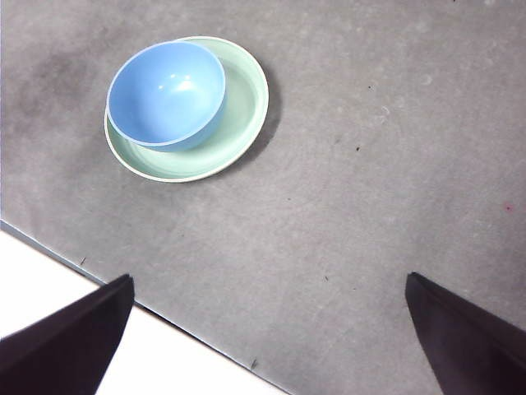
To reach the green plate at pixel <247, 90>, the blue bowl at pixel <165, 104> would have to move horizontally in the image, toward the right.
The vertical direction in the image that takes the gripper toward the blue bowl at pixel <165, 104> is up.
